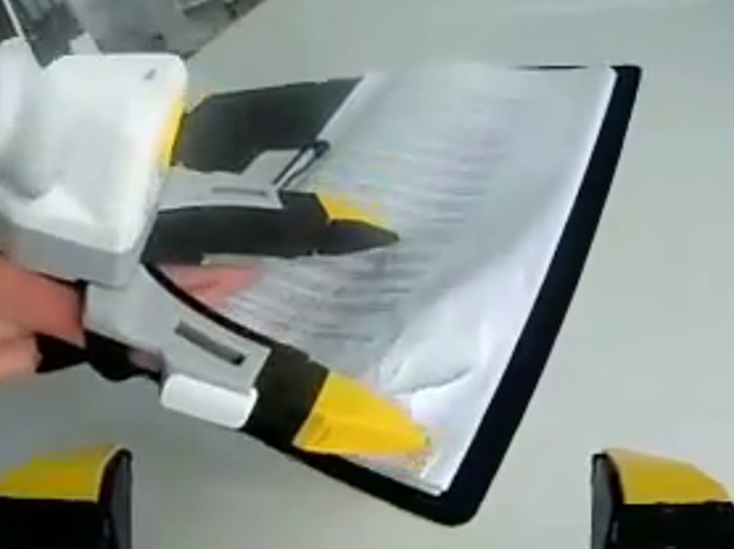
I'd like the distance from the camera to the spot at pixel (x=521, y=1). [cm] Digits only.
49
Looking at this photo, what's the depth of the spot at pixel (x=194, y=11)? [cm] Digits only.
318
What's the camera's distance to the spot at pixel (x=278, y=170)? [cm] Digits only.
42
